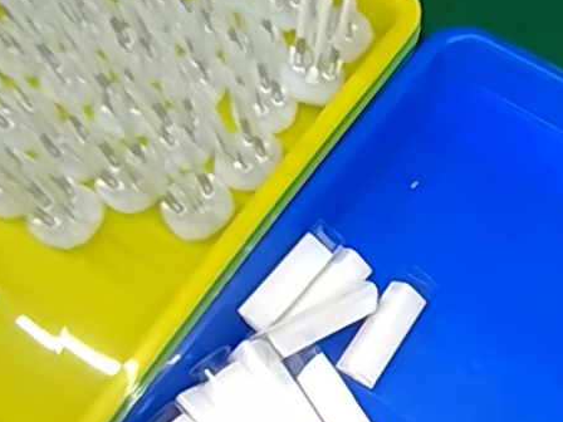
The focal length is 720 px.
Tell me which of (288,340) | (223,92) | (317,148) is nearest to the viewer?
(288,340)

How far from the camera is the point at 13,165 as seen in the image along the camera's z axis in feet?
1.38

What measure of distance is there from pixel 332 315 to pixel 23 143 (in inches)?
8.11

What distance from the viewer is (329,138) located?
0.39 m

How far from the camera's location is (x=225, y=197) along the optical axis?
405 millimetres

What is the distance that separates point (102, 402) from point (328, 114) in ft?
0.59

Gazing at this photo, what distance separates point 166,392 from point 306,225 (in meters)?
0.11

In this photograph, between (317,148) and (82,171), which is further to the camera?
(82,171)

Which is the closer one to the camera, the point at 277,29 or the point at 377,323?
the point at 377,323

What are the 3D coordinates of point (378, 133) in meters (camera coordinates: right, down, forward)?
(0.056, -0.042, 0.411)

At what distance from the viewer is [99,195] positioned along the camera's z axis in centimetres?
41.7

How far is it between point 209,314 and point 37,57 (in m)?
0.20

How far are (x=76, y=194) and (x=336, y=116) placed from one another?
141 millimetres

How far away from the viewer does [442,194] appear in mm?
401

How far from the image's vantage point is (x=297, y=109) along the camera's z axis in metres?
0.42

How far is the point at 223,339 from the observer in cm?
36.6

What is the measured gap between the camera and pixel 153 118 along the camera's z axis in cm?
40.6

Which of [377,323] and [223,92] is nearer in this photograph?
[377,323]

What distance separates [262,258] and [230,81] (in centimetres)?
11.4

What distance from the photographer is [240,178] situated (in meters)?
0.41

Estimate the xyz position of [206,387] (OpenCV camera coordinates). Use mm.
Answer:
(-38, 93, 383)

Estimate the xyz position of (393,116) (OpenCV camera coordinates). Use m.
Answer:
(0.064, -0.052, 0.414)

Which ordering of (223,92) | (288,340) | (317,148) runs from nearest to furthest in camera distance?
(288,340)
(317,148)
(223,92)
